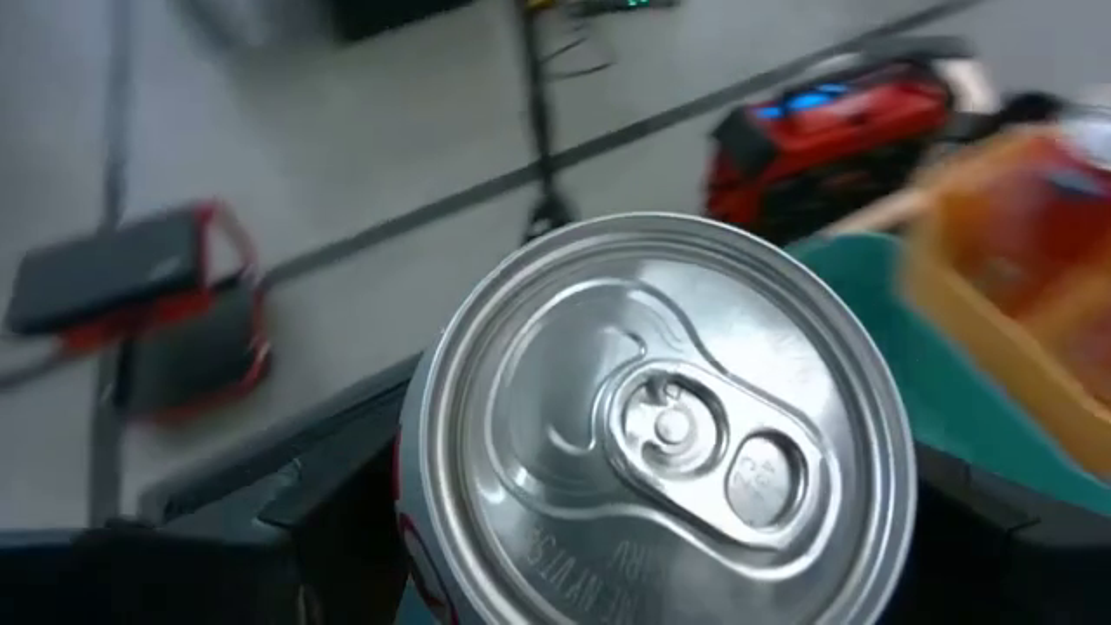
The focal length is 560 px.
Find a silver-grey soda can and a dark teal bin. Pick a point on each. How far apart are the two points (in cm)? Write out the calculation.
Silver-grey soda can: pixel (657, 448), depth ≈ 7.3 cm
Dark teal bin: pixel (969, 422), depth ≈ 31.0 cm
Gap across the image ≈ 22.0 cm
Depth gap = 31.0 − 7.3 = 23.7 cm
Distance = √(gap across the image² + depth gap²) = √(22.0² + 23.7²) = 32.3 cm
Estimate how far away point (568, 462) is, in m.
0.072
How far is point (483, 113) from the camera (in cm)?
188.6
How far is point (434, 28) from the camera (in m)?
2.210
